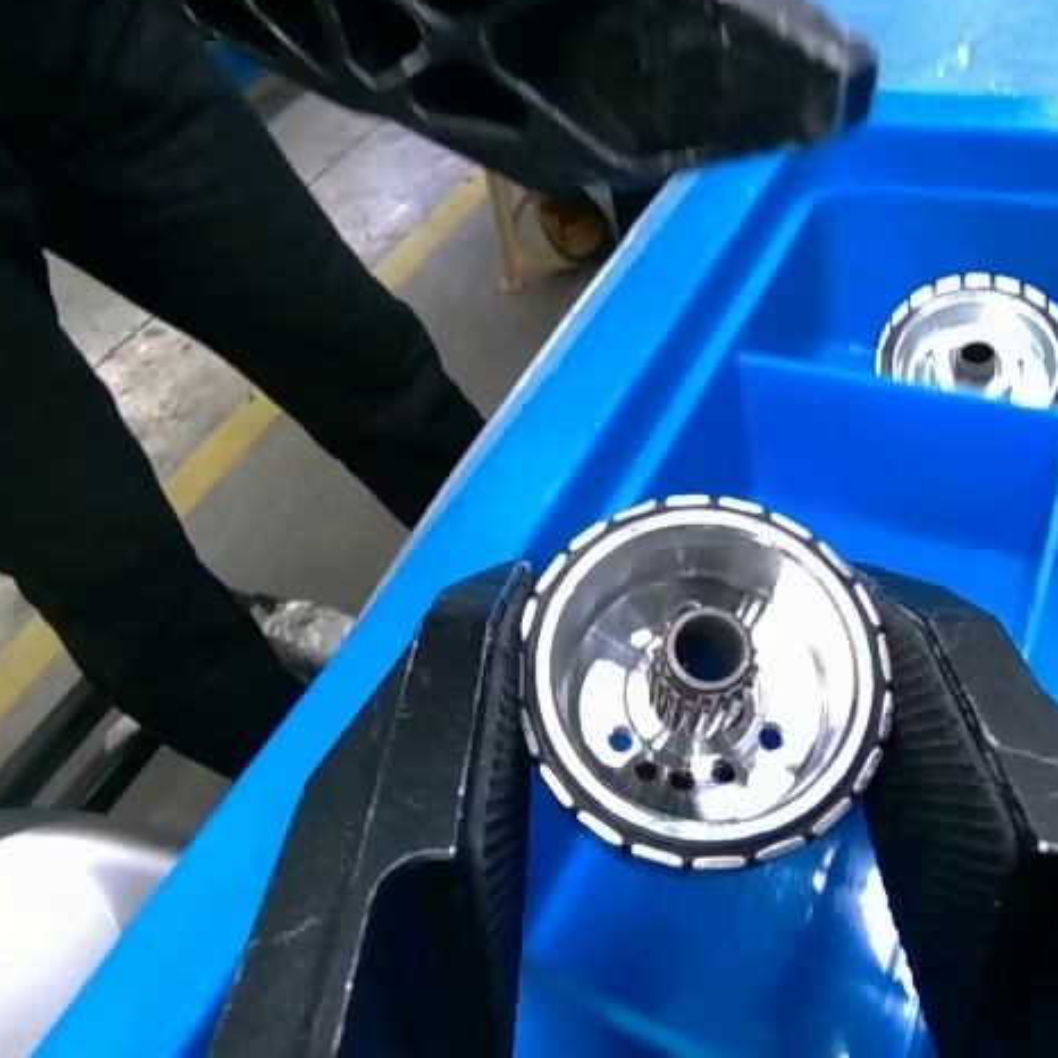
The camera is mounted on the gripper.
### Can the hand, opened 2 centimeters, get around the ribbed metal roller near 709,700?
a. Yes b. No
b

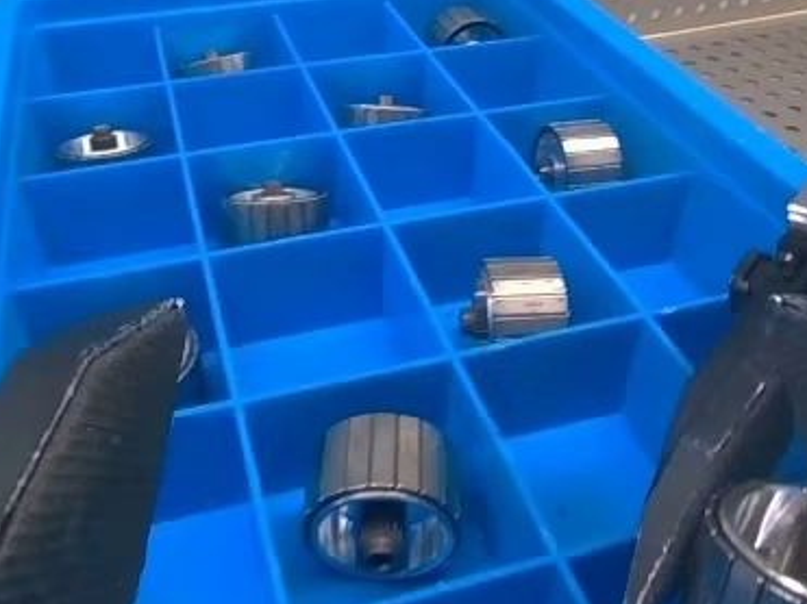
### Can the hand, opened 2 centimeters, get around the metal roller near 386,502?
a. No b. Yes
a

